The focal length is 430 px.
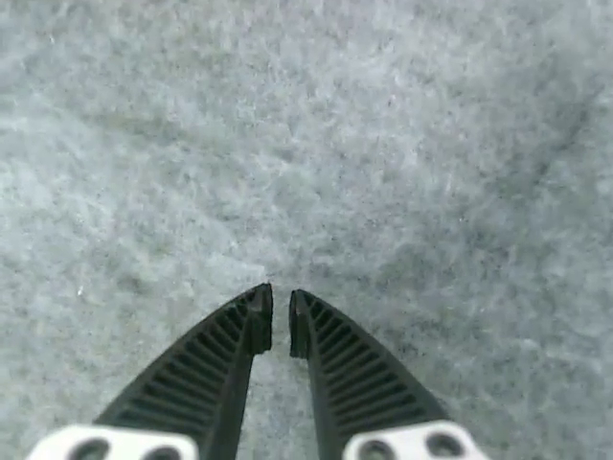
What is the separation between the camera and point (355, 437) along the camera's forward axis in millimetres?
76

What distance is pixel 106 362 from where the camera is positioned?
0.132m

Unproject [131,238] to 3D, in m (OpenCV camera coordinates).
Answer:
(-0.058, 0.002, 0.135)

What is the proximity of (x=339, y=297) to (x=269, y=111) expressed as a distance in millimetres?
64

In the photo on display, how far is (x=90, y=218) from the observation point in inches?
5.33

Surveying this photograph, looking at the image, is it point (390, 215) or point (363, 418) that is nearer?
point (363, 418)

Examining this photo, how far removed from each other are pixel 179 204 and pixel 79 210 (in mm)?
31

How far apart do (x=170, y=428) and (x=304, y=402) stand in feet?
0.204

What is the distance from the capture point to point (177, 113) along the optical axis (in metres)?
0.140

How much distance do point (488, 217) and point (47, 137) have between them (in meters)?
0.143

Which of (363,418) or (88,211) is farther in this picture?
(88,211)

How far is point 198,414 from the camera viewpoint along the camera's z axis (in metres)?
0.082

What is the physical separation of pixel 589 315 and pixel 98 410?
0.510 feet

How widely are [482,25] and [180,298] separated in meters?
0.134

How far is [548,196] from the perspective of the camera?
140 millimetres

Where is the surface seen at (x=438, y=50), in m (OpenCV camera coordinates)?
(0.041, -0.060, 0.145)

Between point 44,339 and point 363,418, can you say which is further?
point 44,339

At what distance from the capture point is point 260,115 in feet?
0.463

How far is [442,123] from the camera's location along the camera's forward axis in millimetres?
143

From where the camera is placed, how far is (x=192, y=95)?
141 mm

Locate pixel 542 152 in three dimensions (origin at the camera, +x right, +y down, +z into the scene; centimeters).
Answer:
(7.4, -2.5, 14.2)
